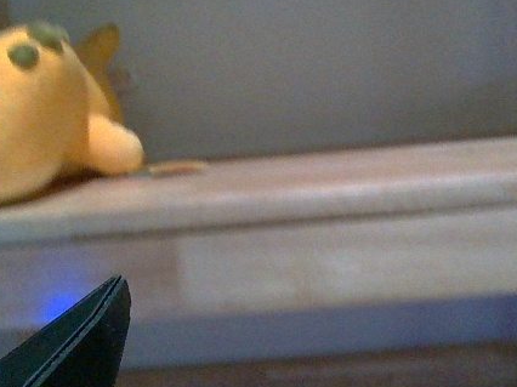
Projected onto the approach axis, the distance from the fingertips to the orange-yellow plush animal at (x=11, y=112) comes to 19.7 centimeters.
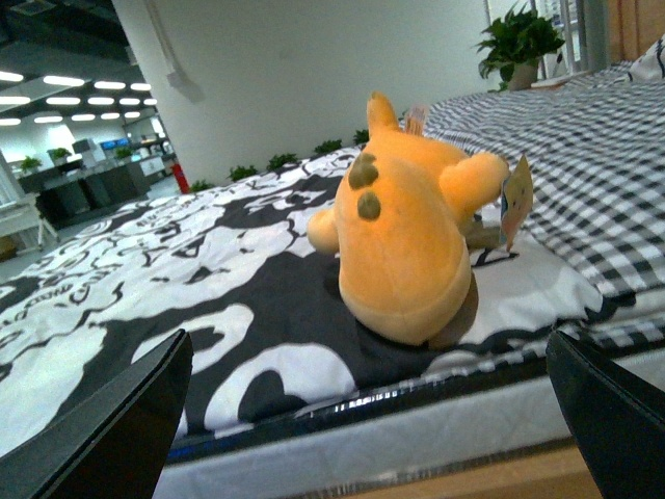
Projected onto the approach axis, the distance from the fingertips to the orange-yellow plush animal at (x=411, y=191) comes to 19.2 centimeters.
